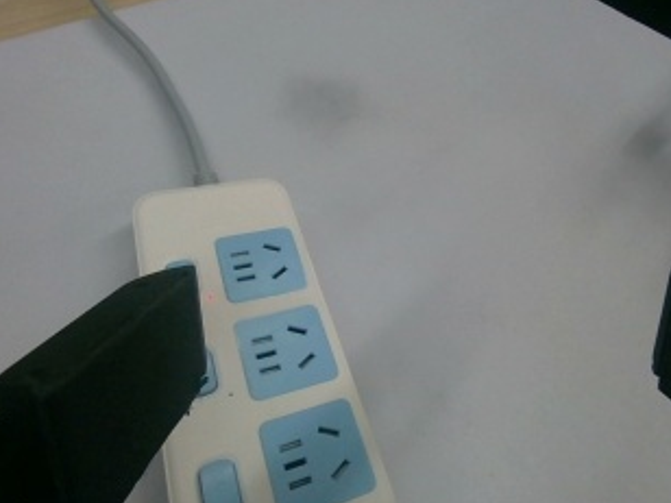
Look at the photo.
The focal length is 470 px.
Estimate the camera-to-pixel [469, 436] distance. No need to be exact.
about 20 cm
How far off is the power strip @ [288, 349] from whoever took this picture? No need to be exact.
about 19 cm
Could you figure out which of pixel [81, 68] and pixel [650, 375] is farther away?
pixel [81, 68]
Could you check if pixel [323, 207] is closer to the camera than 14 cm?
no
